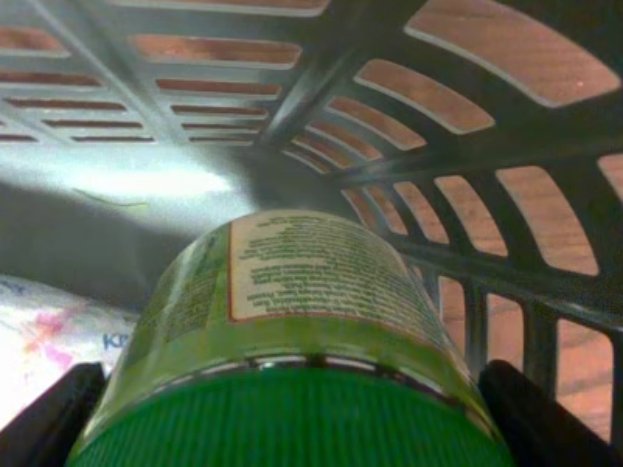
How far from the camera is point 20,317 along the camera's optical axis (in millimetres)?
167

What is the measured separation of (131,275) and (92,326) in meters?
0.032

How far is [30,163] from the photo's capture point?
0.627 ft

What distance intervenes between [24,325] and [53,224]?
0.159 feet

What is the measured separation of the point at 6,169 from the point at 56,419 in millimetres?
152

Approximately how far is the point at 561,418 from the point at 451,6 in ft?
0.677

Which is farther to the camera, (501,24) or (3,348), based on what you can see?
(501,24)

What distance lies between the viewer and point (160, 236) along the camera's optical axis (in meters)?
0.206

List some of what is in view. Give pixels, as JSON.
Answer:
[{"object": "green-capped bottle", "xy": [309, 303]}]

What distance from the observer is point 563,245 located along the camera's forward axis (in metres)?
0.250

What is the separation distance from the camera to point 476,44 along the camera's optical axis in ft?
0.765

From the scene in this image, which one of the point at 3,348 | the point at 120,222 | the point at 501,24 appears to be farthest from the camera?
the point at 501,24

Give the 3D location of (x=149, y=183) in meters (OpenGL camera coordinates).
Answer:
(-0.065, 0.020, -0.202)

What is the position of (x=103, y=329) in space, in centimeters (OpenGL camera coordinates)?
(-7.4, -3.4, -17.8)

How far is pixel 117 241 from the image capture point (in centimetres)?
20.3

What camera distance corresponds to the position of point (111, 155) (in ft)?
0.635

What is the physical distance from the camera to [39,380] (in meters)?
0.154

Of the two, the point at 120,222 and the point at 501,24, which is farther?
the point at 501,24
